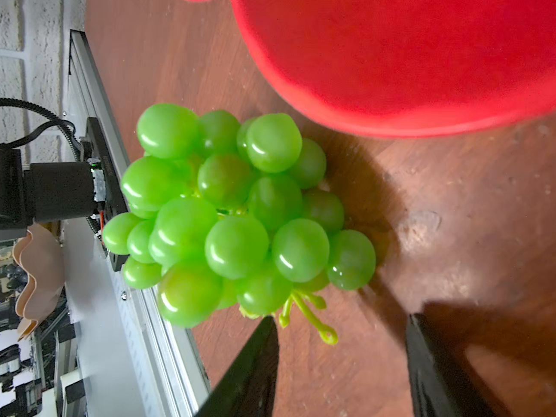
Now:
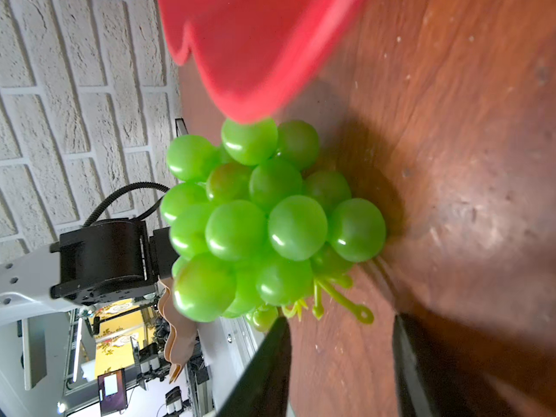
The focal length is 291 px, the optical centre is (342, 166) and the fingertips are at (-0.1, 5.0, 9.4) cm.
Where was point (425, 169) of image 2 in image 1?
[405, 177]
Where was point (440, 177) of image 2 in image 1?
[418, 187]
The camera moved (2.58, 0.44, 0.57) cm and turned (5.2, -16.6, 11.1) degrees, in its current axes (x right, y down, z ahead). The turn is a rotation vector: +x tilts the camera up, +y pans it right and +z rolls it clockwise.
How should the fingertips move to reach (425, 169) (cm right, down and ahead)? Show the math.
Match in image 1: (405, 177)
Lens distortion: small
Without the rotation = (405, 177) rotated by (-5.2, 16.6, -11.1) degrees = (506, 184)
Disparity in x = 506 - 425 = 81 px
Pixels from centre = 506 - 342 = 164 px
Depth = (focal length * move right - pixels from centre * move ahead) / disparity = (291 * 2.58 - 164 * 0.57) / 81 = (750.78 - 93.48) / 81 = 657.3 / 81 = 8.1 cm
Right of the camera = (x - centre x) * depth / focal length = (425 - 342) * 8.1 / 291 = 2.3 cm
Down from the camera = (y - centre y) * depth / focal length = (169 - 166) * 8.1 / 291 = 0.1 cm
From the fingertips = (right, down, depth) - fingertips = (2.3, 0.1, 8.1) - (-0.1, 5.0, 9.4) = (2.4, -4.9, -1.3) cm
Between the fingers? no
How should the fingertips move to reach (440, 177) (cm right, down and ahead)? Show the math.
Match in image 1: (418, 187)
Lens distortion: small
Without the rotation = (418, 187) rotated by (-5.2, 16.6, -11.1) degrees = (525, 192)
Disparity in x = 525 - 440 = 85 px
Pixels from centre = 525 - 342 = 183 px
Depth = (focal length * move right - pixels from centre * move ahead) / disparity = (291 * 2.58 - 183 * 0.57) / 85 = (750.78 - 104.31) / 85 = 646.47 / 85 = 7.6 cm
Right of the camera = (x - centre x) * depth / focal length = (440 - 342) * 7.6 / 291 = 2.6 cm
Down from the camera = (y - centre y) * depth / focal length = (177 - 166) * 7.6 / 291 = 0.3 cm
From the fingertips = (right, down, depth) - fingertips = (2.6, 0.3, 7.6) - (-0.1, 5.0, 9.4) = (2.7, -4.7, -1.8) cm
Between the fingers? no
